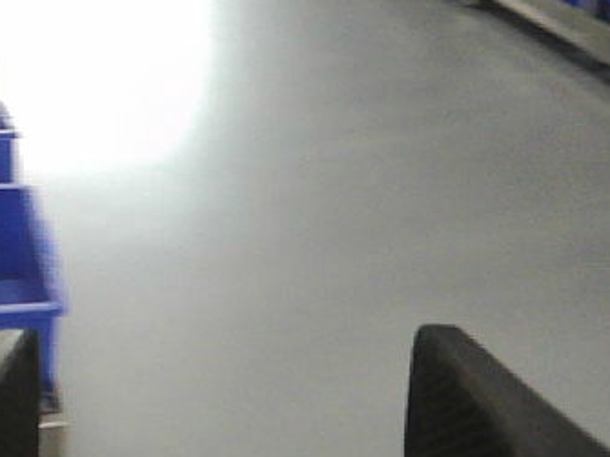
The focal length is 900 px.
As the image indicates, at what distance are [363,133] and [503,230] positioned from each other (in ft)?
1.72

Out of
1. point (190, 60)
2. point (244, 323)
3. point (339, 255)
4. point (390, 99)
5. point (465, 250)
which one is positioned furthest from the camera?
point (190, 60)

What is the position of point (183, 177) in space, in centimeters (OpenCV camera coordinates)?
(-30.7, -12.8, 224.4)

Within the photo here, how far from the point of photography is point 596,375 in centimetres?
171.9

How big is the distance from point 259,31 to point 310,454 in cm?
188.1

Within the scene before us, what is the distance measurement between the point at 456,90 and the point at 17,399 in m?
2.64

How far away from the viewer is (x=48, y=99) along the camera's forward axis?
101.42 inches

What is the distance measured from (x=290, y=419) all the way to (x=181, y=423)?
0.585 ft

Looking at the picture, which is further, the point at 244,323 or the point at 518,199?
the point at 518,199

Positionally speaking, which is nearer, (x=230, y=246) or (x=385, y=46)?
(x=230, y=246)

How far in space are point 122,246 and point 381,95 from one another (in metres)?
1.05

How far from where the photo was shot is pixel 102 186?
2.18 meters

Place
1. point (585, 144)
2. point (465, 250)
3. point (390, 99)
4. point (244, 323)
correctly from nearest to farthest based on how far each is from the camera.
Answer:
point (244, 323)
point (465, 250)
point (585, 144)
point (390, 99)

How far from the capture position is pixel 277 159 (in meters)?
2.33

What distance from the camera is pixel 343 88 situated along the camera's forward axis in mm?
2667

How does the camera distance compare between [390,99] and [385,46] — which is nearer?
[390,99]

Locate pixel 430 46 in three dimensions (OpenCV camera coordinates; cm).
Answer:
(40.4, -59.1, 293.2)

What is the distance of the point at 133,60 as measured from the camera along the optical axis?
2.82 m

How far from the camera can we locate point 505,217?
213.1 centimetres

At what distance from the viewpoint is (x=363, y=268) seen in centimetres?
185.4

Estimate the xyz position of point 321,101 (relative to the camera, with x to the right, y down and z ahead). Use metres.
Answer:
(0.047, -0.369, 2.600)

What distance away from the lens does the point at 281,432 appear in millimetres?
1475

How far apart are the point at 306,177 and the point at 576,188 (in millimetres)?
646
